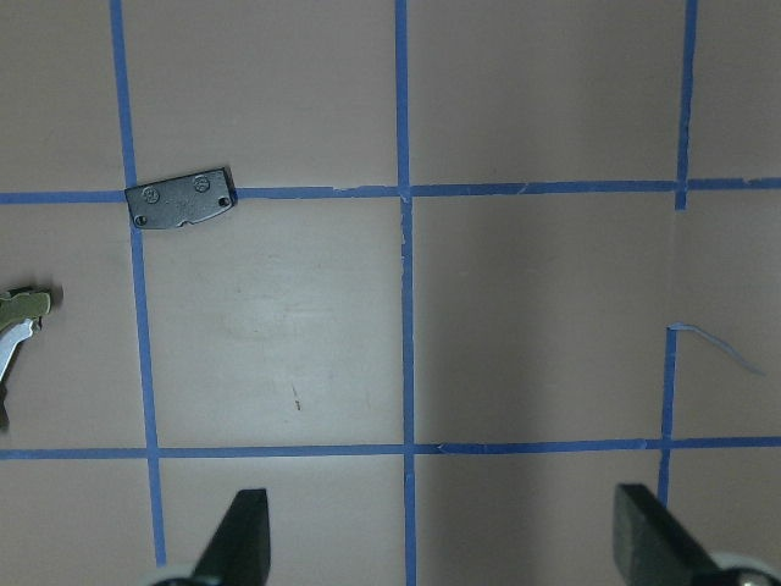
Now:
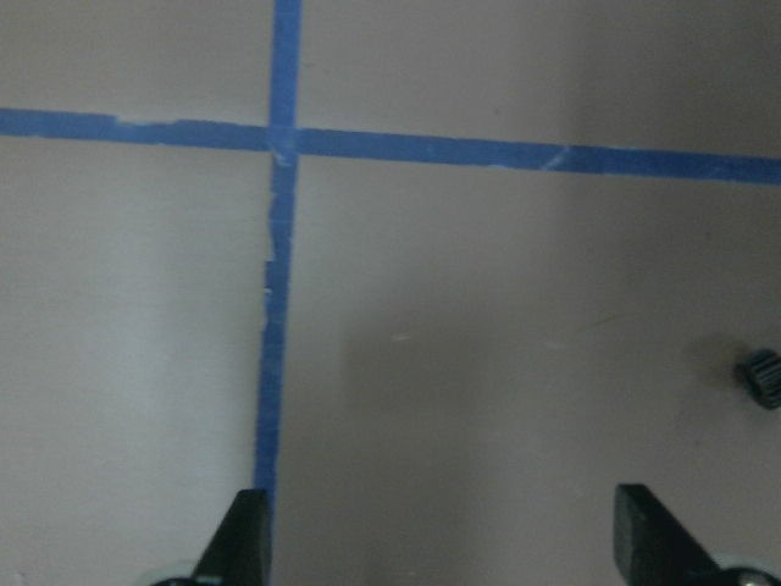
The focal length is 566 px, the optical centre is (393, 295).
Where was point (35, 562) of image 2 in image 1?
[297, 396]
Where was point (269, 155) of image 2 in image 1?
[399, 198]
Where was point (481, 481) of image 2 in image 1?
[503, 338]
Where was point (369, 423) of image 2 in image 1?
[450, 314]
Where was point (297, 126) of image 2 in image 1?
[410, 184]
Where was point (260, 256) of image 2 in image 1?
[397, 242]
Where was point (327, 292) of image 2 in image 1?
[428, 255]
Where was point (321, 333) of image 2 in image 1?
[426, 274]
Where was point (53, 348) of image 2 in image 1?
[306, 292]
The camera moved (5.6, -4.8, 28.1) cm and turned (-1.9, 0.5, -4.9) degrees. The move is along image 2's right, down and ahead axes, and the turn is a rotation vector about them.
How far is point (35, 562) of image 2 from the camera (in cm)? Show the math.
Match in image 1: (297, 396)
Lens distortion: small
Corrected for the turn = (297, 396) rotated by (1.9, -0.5, 4.9) degrees = (285, 368)
Parallax in x = 285 - 35 = 250 px
Pixels from centre = 285 - 393 = -108 px
Depth = (focal length * move right - pixels from centre * move ahead) / parallax = (566 * 5.6 - (-108) * 28.1) / 250 = (3169.6 - (-3034.8)) / 250 = 6204.4 / 250 = 24.8 cm
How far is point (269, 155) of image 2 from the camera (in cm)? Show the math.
Match in image 1: (399, 198)
Lens distortion: small
Corrected for the turn = (399, 198) rotated by (1.9, -0.5, 4.9) degrees = (403, 179)
Parallax in x = 403 - 269 = 134 px
Pixels from centre = 403 - 393 = 10 px
Depth = (focal length * move right - pixels from centre * move ahead) / parallax = (566 * 5.6 - 10 * 28.1) / 134 = (3169.6 - 281) / 134 = 2888.6 / 134 = 21.6 cm
